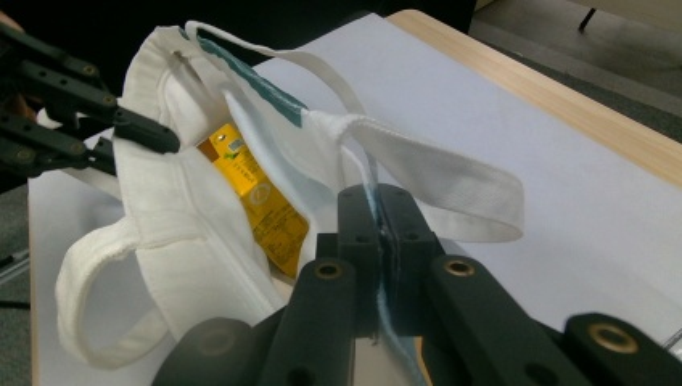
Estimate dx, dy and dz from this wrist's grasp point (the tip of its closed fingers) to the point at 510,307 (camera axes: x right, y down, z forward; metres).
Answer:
(0.020, 0.013, -0.054)

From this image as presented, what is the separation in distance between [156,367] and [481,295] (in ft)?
0.906

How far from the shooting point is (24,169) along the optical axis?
18.0 centimetres

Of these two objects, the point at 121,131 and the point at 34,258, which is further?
the point at 34,258

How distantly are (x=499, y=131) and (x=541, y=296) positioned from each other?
0.172 metres

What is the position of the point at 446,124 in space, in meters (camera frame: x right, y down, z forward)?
(0.111, -0.071, 0.368)

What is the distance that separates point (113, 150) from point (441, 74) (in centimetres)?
35.5

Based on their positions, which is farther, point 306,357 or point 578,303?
point 578,303

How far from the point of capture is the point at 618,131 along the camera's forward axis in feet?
1.164

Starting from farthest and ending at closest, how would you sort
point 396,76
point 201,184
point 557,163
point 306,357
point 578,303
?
point 396,76
point 557,163
point 578,303
point 201,184
point 306,357

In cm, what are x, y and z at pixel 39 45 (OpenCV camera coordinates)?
(-17.4, -8.5, 20.1)

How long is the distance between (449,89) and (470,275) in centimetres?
37.4

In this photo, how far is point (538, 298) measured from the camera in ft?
0.826

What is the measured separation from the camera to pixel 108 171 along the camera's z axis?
0.207 m

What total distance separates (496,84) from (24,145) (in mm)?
417

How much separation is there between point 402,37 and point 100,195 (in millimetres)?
417

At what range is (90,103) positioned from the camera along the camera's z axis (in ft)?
0.673

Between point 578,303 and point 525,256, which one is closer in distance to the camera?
point 578,303

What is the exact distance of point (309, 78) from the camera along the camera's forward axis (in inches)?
17.70

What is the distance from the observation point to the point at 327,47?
0.486 m

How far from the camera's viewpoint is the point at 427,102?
1.287ft

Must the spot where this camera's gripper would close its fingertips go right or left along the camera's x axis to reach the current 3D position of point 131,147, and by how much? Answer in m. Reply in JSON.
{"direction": "left", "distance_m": 0.131}

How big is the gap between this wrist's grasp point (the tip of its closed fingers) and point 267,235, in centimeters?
13.1

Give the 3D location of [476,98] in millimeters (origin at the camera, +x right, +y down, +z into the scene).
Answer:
(151, -104, 386)

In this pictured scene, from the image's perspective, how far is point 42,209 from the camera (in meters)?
0.366

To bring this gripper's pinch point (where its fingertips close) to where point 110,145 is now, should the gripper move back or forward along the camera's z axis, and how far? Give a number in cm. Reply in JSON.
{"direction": "forward", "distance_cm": 8.8}

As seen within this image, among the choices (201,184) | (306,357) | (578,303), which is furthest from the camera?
(578,303)
